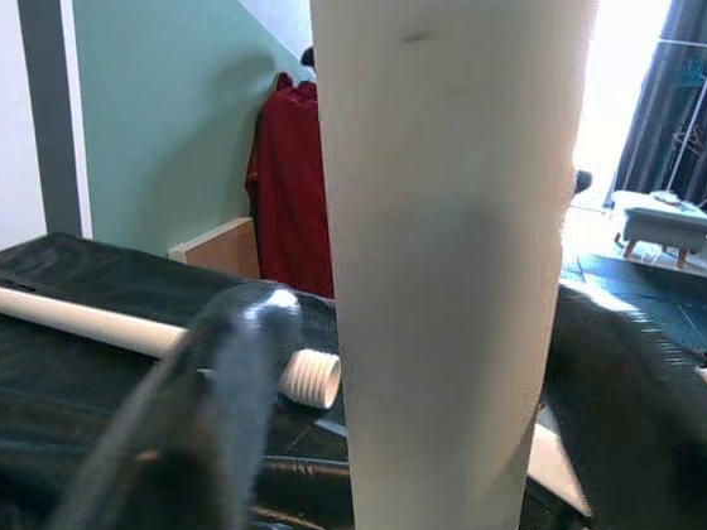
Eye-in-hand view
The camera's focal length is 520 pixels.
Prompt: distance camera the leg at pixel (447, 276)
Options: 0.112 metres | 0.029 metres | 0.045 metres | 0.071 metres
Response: 0.071 metres

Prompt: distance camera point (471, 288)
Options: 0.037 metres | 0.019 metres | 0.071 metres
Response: 0.071 metres

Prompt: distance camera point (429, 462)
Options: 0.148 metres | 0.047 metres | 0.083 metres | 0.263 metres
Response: 0.083 metres

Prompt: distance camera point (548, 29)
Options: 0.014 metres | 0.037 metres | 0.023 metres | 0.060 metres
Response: 0.060 metres

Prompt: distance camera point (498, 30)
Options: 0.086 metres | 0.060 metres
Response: 0.060 metres

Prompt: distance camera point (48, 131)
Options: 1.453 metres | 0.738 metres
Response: 0.738 metres

